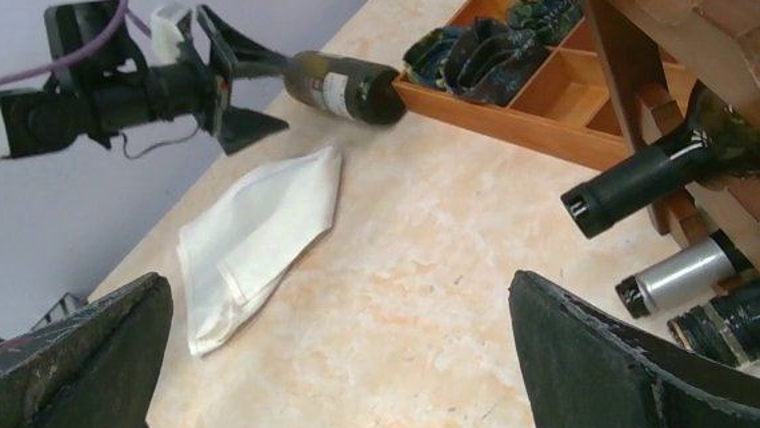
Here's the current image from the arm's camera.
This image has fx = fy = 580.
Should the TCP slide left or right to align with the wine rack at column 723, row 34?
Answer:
Right, judging by the image.
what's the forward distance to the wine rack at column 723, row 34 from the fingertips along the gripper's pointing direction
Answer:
That'd be 89 millimeters.
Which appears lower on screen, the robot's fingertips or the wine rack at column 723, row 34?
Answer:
In the 2D image, the robot's fingertips appear lower than the wine rack at column 723, row 34.
